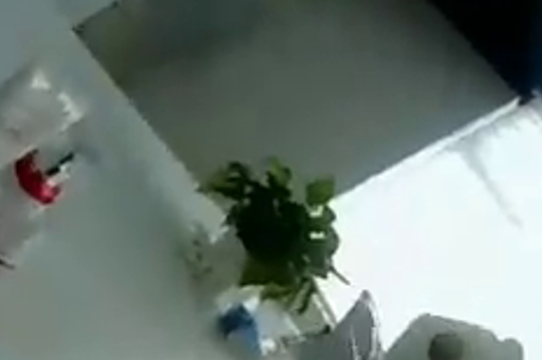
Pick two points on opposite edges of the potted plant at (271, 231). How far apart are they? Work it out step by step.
True size: about 32.3 cm
Opposite edges: (266, 166), (278, 301)
Size in the image = sqrt((278 - 266)^2 + (301 - 166)^2) = 136 px
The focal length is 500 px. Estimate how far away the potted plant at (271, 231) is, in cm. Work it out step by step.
Distance = focal length * true size / size in the image = 500 * 32.3 / 136 = 118.7 cm
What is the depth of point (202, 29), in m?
3.079
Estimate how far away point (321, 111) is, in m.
2.837
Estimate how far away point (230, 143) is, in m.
2.789
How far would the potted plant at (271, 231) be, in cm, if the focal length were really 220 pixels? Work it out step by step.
Distance = focal length * true size / size in the image = 220 * 32.3 / 136 = 52.2 cm
